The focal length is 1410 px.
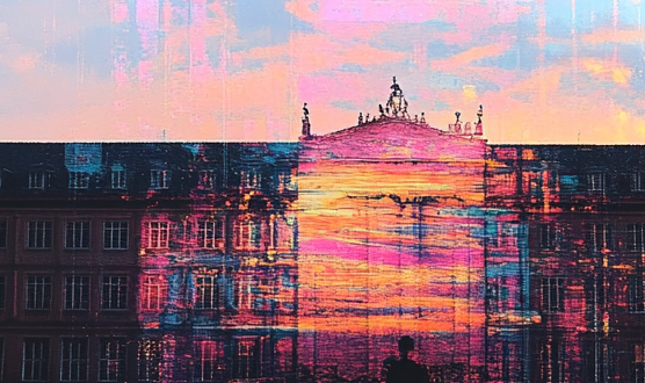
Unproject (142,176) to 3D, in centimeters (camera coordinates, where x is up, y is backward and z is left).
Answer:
(79, -7894, 997)

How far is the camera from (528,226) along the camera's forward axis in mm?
76145

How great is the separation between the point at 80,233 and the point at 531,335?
82.1 ft

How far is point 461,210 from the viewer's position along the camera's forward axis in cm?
7180

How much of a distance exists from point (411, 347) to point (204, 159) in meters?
66.5

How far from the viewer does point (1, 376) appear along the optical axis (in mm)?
76214

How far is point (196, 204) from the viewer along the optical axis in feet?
253

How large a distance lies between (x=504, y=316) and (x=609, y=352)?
305 inches

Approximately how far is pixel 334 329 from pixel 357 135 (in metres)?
9.77

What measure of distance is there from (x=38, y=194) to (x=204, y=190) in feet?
29.2

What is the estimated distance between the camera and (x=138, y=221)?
254 feet

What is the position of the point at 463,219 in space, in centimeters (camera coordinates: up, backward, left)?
(-144, -7147, -715)

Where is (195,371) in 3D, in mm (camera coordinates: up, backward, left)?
(-9539, -74959, 6708)

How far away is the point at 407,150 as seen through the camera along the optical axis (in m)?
71.2

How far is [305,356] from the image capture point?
70.8m

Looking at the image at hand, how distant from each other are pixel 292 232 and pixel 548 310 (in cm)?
1445

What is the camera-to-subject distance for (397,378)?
14.2 m

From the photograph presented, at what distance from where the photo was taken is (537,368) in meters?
73.9
